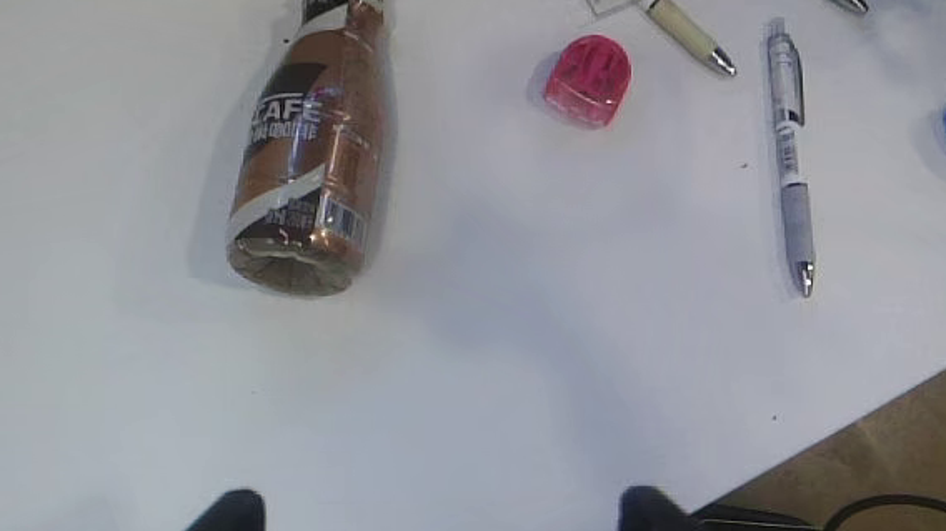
Is the pink pencil sharpener at pixel <588, 82> more than 1.9 centimetres in width?

Yes.

How much distance separates the camera from the pink pencil sharpener at pixel <588, 82>?

39.6 centimetres.

